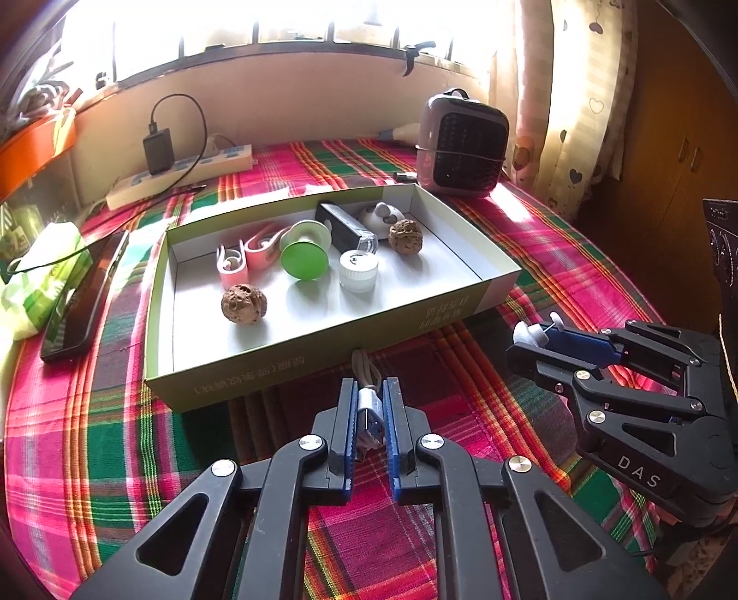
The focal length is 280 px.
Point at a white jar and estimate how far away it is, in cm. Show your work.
Location: (359, 270)
Edges: (358, 249), (358, 293)
Span in the image = 293 - 249 = 44 px
True span ≈ 3.1 cm
Distance from the camera = focal length · true span / span in the image = 280 · 3.1 / 44 = 19.7 cm
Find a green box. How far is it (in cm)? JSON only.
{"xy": [258, 374], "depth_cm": 13.0}
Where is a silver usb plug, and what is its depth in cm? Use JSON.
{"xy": [370, 415], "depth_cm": 10.4}
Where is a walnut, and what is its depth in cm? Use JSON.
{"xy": [244, 304], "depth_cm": 15.3}
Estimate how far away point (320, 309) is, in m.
0.186
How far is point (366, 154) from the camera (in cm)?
44.1
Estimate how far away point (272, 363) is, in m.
0.129
